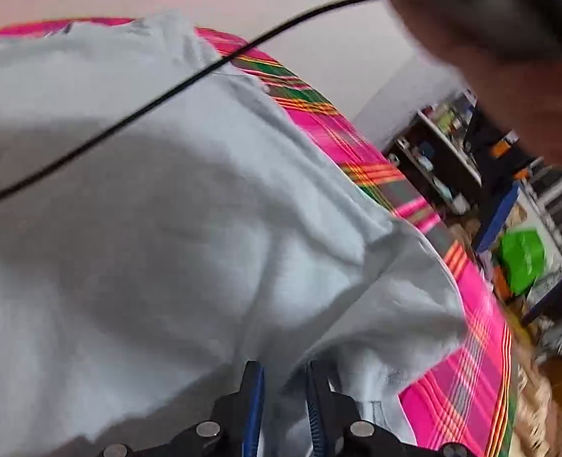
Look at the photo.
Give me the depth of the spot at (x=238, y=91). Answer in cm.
Its depth is about 29.8 centimetres.

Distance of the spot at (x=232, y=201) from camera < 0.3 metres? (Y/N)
Y

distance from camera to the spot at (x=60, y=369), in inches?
I'd estimate 3.0 inches.

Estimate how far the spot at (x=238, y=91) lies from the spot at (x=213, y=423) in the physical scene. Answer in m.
0.303 metres or so.

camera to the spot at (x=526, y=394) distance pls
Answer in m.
Estimated at 0.889 metres.

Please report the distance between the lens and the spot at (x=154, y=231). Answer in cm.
13.6 centimetres.

